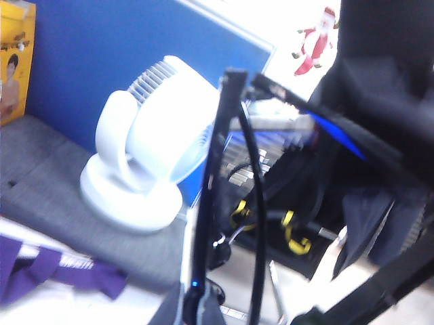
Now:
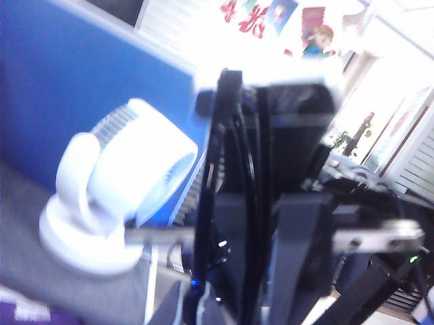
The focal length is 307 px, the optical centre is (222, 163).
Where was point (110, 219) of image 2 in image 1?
[148, 178]
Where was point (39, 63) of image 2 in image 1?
[75, 21]
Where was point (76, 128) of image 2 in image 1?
[113, 88]
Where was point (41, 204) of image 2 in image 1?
[82, 163]
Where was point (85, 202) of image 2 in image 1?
[123, 159]
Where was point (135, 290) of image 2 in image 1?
[172, 247]
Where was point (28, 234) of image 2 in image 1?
[71, 190]
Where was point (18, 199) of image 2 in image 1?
[61, 157]
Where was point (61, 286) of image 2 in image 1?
[102, 239]
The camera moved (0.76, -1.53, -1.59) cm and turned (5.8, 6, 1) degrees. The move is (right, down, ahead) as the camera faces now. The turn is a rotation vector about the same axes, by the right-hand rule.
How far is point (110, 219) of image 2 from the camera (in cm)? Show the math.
Same point in image 1: (148, 178)
Lens distortion: small
Without the rotation = (148, 178) rotated by (-5.8, -6, -1) degrees = (113, 212)
Disparity in y = 212 - 219 = -7 px, too small to triangulate
Depth by eye ≈ 59.7 cm
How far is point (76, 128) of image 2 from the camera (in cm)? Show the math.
Same point in image 1: (113, 88)
Lens distortion: small
Without the rotation = (113, 88) rotated by (-5.8, -6, -1) degrees = (77, 120)
Disparity in y = 120 - 128 = -8 px, too small to triangulate
Depth by eye ≈ 68.0 cm
